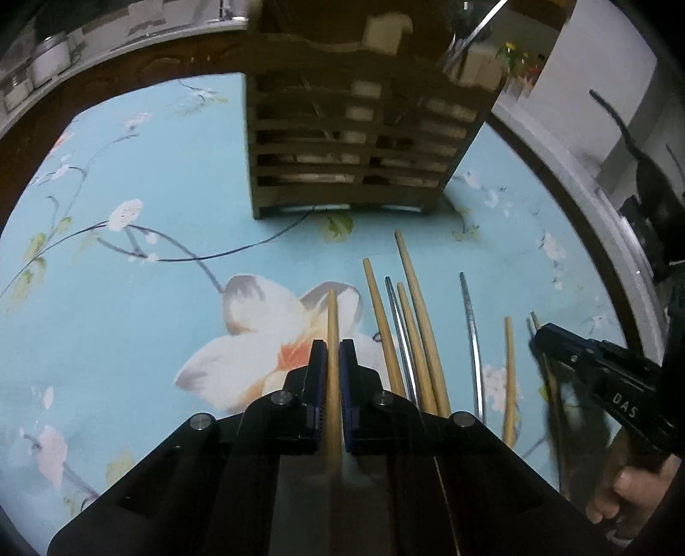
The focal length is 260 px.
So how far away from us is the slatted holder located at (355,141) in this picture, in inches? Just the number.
5
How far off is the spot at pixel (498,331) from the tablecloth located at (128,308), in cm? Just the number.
24
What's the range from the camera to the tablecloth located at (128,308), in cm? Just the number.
12
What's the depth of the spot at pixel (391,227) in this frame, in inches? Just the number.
7
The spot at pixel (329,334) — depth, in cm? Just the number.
14
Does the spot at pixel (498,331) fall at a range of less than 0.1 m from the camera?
No.
